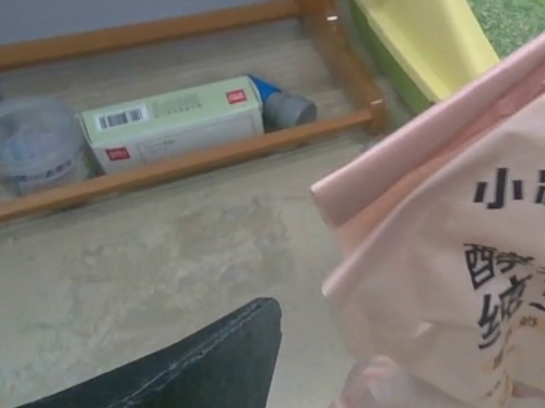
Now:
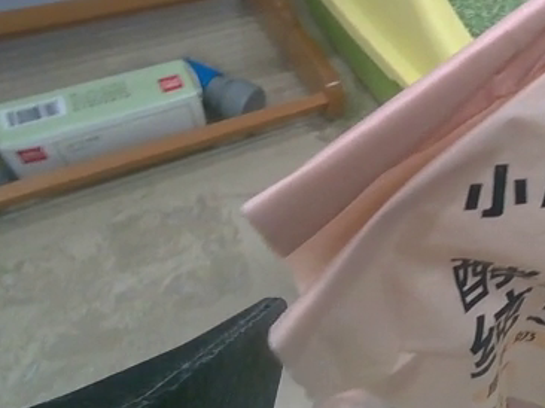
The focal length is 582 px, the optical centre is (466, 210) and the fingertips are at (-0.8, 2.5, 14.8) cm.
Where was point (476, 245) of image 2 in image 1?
[482, 231]
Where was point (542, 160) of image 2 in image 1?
[534, 165]
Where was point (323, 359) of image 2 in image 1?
[359, 315]
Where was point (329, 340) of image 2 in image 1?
[363, 301]
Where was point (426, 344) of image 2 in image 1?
[442, 316]
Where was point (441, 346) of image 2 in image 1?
[454, 318]
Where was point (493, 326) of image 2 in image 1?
[498, 305]
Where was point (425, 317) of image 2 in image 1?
[441, 292]
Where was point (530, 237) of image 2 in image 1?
[526, 227]
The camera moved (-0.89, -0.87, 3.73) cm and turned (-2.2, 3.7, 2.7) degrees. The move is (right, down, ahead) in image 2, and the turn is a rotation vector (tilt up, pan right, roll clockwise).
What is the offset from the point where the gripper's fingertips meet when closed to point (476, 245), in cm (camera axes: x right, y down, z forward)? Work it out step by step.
In image 1: (482, 231)
Lens distortion: small
With the camera's turn undone = (482, 231) rotated by (2.2, -3.7, -2.7) degrees = (445, 209)
Shift in y = 209 - 245 = -36 px
Pixels from centre = 209 - 210 = -1 px
Depth = (focal length · move down - pixels from centre · move ahead) / shift = (582 · (-0.87) - (-1) · 3.73) / (-36) = (-506.34 - (-3.73)) / (-36) = -502.61 / (-36) = 14.0 cm
Right of the camera = (x - centre x) · depth / focal length = (476 - 466) · 14.0 / 582 = 0.2 cm
Down from the camera = (y - centre y) · depth / focal length = (245 - 210) · 14.0 / 582 = 0.8 cm
From the fingertips = (right, down, depth) - fingertips = (0.2, 0.8, 14.0) - (-0.8, 2.5, 14.8) = (1.0, -1.7, -0.8) cm
Is that point where the fingertips would close? no
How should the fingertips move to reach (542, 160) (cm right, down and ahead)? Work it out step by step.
In image 1: (534, 165)
Lens distortion: small
With the camera's turn undone = (534, 165) rotated by (2.2, -3.7, -2.7) degrees = (494, 140)
Shift in x = 494 - 542 = -48 px
Pixels from centre = 494 - 466 = 28 px
Depth = (focal length · move right - pixels from centre · move ahead) / shift = (582 · (-0.89) - 28 · 3.73) / (-48) = (-517.98 - 104.44) / (-48) = -622.42 / (-48) = 13.0 cm
Right of the camera = (x - centre x) · depth / focal length = (542 - 466) · 13.0 / 582 = 1.7 cm
Down from the camera = (y - centre y) · depth / focal length = (160 - 210) · 13.0 / 582 = -1.1 cm
From the fingertips = (right, down, depth) - fingertips = (1.7, -1.1, 13.0) - (-0.8, 2.5, 14.8) = (2.5, -3.6, -1.8) cm
Is that point where the fingertips would close? no
